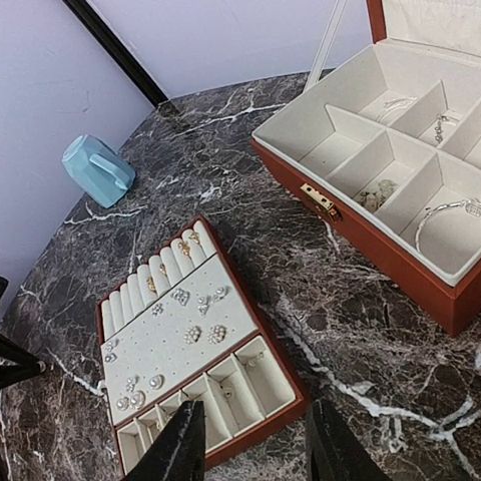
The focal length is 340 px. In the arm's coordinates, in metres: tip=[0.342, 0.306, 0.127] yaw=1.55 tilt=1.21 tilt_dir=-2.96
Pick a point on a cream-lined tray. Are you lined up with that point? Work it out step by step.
Cream-lined tray: at (245, 307)
Spot straight below the gripper: (351, 445)
Offset right in the picture ≈ -0.060 m
Offset up in the picture ≈ 0.103 m
Picture right, in the arm's axes = (cos(yaw), sin(yaw)) = (cos(1.55), sin(1.55)) = (0.021, 1.000)
Picture up, in the arm's axes = (-sin(yaw), cos(yaw)) = (-1.000, 0.021)
Move = offset right * picture right + offset up * picture up = -0.060 * (0.021, 1.000) + 0.103 * (-1.000, 0.021) = (-0.104, -0.058) m
Target = tip + move = (0.342, 0.306) + (-0.104, -0.058) = (0.238, 0.248) m
Length of the move = sqrt((-0.104)^2 + (-0.058)^2) = 0.119 m
Lined up (within 0.02 m)? 0.119 >= 0.02, so no
